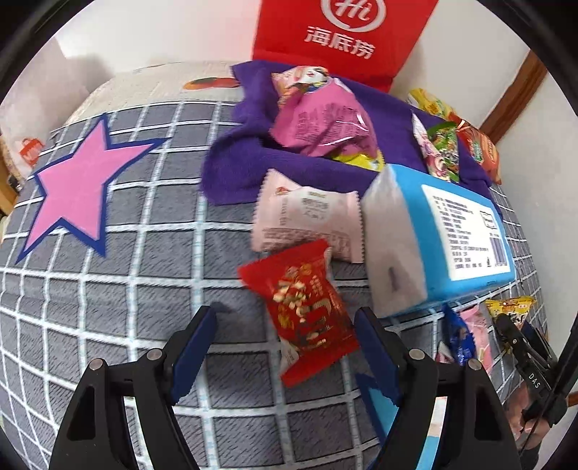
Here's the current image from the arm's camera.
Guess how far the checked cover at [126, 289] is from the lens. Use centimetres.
11.0 cm
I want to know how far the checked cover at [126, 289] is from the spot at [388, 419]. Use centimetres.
19.0 cm
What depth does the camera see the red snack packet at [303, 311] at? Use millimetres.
111 mm
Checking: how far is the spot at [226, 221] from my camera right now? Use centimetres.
14.4 cm
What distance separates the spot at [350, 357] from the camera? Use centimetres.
12.3 cm
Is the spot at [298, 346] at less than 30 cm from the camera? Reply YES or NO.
YES
